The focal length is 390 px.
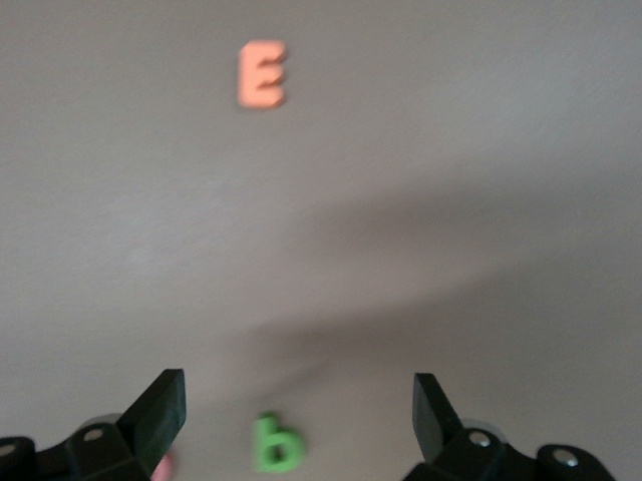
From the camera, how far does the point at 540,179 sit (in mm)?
215

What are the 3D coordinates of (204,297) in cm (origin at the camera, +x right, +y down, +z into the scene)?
(-6.9, 3.0, 22.2)

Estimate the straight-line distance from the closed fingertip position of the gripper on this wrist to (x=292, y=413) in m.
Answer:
0.073

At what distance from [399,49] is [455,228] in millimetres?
103

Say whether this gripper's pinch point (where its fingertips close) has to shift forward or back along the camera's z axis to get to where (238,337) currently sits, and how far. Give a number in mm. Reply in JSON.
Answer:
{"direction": "forward", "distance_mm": 59}

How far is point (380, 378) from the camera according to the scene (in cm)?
22.4

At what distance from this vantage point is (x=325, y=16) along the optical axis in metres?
0.210

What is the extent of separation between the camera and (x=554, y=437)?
0.226 metres

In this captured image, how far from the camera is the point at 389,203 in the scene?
21.7cm

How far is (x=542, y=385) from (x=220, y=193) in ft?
0.706

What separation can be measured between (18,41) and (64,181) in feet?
0.259

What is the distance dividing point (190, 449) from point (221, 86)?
0.690 feet

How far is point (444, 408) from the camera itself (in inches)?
4.80

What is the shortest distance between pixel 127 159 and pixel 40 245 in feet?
0.232

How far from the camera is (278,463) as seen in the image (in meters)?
0.220

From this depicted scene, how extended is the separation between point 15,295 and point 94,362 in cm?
5.9

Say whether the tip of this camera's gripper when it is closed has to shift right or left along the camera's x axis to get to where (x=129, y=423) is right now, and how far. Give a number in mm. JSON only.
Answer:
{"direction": "left", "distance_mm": 47}

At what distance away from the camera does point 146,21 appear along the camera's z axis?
21.1 cm

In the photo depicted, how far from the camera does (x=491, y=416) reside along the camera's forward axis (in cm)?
22.5

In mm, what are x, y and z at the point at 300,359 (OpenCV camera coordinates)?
(-14, 66, 224)

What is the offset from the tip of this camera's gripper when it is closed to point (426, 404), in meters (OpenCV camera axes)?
(0.044, -0.009, -0.036)

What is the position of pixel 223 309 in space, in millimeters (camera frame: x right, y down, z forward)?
(-58, 37, 222)
